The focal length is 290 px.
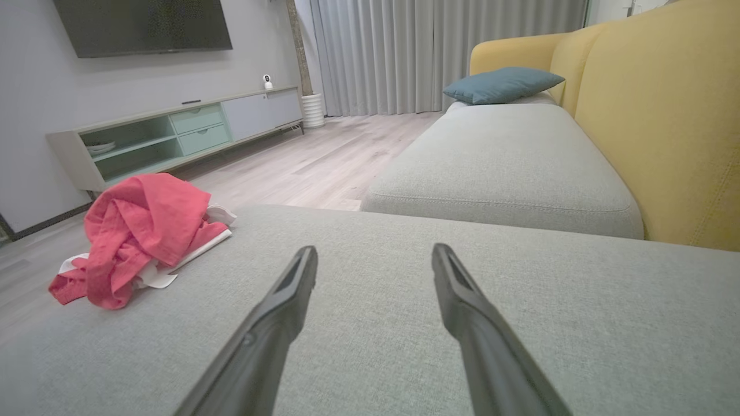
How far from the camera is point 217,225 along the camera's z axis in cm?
45.4

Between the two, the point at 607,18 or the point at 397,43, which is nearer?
the point at 607,18

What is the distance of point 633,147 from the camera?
1.962 ft

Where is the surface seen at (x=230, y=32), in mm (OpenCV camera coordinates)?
(-1293, -1845, 2576)

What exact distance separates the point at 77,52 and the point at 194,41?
2.783 ft

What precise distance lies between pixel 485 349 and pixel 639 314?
0.866 feet

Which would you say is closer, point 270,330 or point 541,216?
point 270,330

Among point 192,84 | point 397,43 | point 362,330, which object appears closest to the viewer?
point 362,330

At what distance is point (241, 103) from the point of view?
7.783 feet

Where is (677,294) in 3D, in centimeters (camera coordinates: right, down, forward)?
(28.3, 5.9, 24.8)

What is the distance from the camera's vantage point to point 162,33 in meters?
1.973

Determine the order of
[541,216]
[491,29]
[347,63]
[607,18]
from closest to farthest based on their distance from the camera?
[541,216] < [607,18] < [491,29] < [347,63]

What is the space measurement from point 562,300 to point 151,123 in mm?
2494

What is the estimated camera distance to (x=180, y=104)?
223.0cm

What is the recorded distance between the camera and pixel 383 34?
3383 millimetres

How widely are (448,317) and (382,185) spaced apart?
603mm

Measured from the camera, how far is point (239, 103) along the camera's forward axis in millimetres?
2349

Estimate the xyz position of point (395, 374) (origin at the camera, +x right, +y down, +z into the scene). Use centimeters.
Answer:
(1.9, 11.0, 21.7)

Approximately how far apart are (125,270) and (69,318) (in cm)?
10.4

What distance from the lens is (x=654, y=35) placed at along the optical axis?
0.588 meters

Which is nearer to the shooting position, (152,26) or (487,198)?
(487,198)

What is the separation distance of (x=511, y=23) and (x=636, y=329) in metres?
3.687

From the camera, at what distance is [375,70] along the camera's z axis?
11.874ft
